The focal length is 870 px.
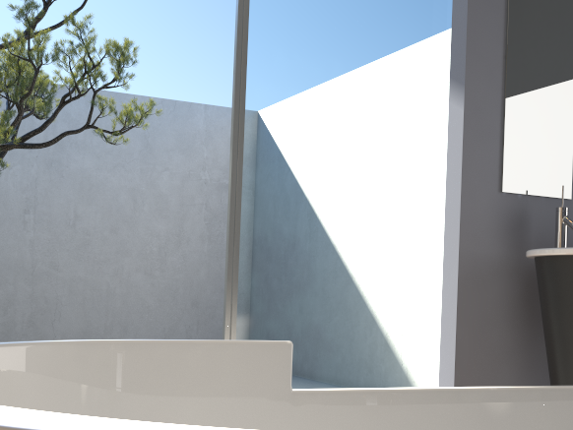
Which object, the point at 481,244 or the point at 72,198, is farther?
the point at 72,198

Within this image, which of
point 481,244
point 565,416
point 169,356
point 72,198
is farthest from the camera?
point 72,198

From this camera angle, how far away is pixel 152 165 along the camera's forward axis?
29.6 feet

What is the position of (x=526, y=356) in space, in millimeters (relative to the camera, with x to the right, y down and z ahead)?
(952, 563, 3424)

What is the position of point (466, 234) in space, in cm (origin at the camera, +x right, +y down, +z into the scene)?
(69, 8, 333)

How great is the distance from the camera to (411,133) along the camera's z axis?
11.1ft

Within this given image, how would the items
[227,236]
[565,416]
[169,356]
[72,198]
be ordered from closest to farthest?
[169,356]
[565,416]
[227,236]
[72,198]

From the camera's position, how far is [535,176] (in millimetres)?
3480

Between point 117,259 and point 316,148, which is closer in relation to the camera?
point 316,148

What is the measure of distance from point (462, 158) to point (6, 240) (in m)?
6.05

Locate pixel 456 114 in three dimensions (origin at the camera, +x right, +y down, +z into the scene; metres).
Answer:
(0.66, -0.39, 3.41)

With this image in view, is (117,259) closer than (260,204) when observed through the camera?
No

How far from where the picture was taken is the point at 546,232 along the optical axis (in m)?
3.50

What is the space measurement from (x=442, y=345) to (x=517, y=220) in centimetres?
58

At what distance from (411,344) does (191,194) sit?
6.08 meters

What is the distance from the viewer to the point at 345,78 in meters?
3.28

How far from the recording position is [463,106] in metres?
3.37

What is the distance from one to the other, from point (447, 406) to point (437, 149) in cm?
216

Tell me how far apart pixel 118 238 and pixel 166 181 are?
2.58ft

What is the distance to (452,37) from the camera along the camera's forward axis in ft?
11.4

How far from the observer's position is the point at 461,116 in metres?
3.37

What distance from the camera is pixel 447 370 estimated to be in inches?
130

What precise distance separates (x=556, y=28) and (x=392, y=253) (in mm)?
1157
